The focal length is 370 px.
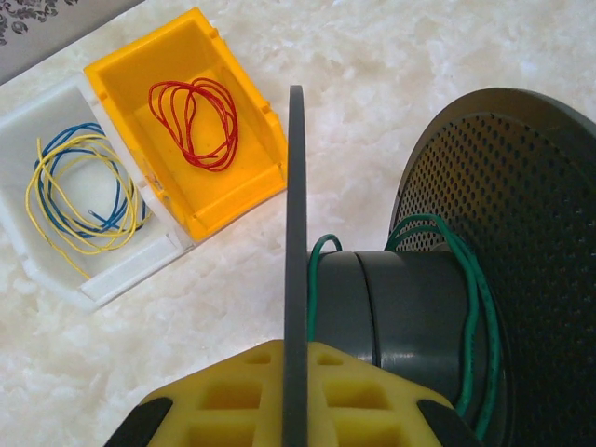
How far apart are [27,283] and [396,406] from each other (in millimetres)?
426

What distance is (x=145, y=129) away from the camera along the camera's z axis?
39.2 cm

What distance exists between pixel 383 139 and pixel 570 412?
33.8 cm

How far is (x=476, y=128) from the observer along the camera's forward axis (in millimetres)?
123

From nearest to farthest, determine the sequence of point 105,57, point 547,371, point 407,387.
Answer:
point 407,387
point 547,371
point 105,57

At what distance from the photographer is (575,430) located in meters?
0.090

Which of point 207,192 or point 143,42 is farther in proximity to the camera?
point 207,192

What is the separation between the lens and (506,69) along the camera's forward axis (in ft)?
1.344

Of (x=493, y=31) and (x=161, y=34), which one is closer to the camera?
(x=161, y=34)

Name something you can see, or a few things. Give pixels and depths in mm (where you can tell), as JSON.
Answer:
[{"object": "red cable", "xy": [195, 121]}, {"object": "white bin", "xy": [121, 275], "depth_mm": 336}, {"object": "green cable", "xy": [491, 318]}, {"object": "yellow bin", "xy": [233, 210], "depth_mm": 350}]

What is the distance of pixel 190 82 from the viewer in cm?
40.1

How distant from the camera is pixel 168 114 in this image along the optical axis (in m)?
0.389

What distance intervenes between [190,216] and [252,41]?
22.4cm

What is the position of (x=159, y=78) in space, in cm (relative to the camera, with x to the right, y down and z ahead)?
(-13.5, -15.1, 37.2)

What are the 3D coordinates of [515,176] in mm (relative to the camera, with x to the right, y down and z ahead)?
(63, -14, 103)

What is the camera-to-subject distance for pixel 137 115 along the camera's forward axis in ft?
1.287

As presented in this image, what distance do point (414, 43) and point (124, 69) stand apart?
0.313m

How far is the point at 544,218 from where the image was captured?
3.61 inches
